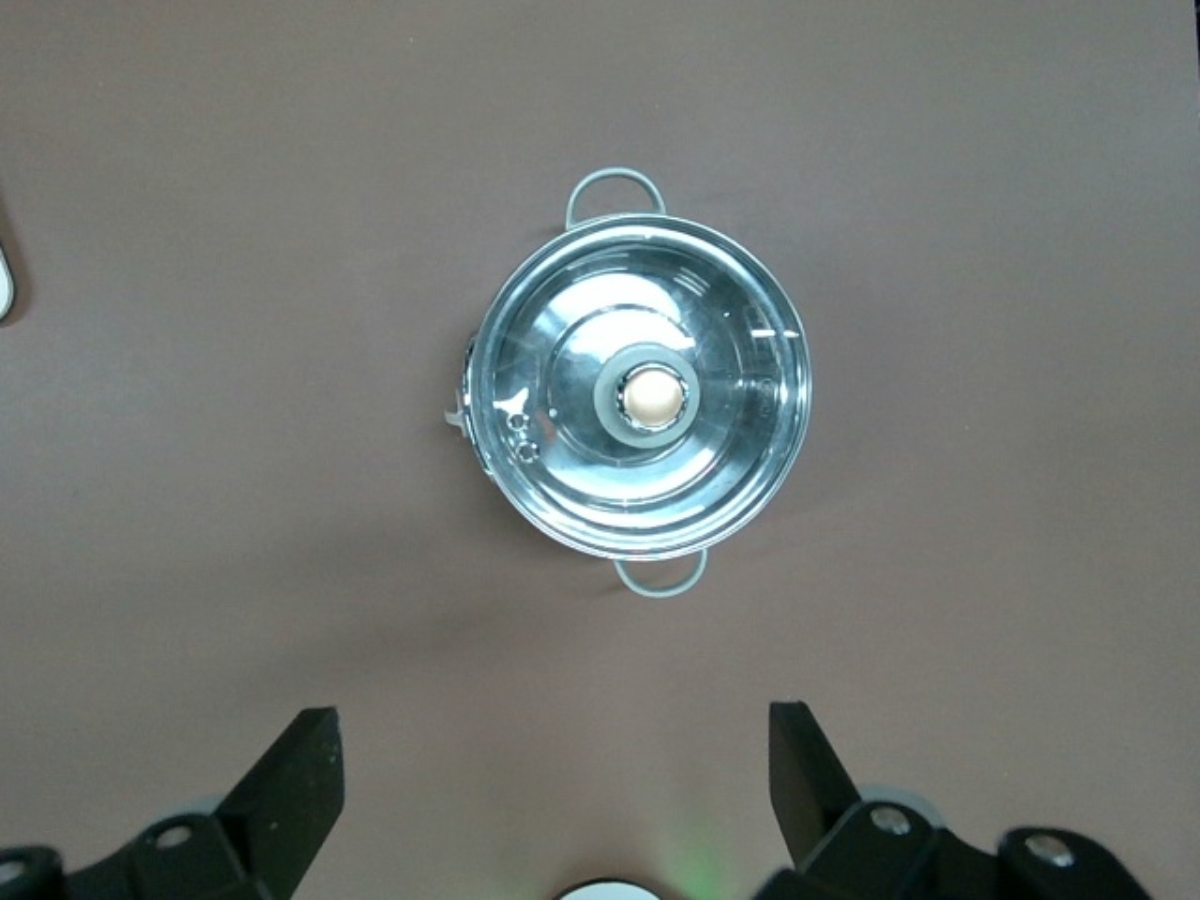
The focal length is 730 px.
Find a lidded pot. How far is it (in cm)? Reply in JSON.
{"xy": [642, 413], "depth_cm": 45.8}
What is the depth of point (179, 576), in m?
0.626
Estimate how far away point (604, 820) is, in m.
0.683
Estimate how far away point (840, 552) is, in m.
0.669
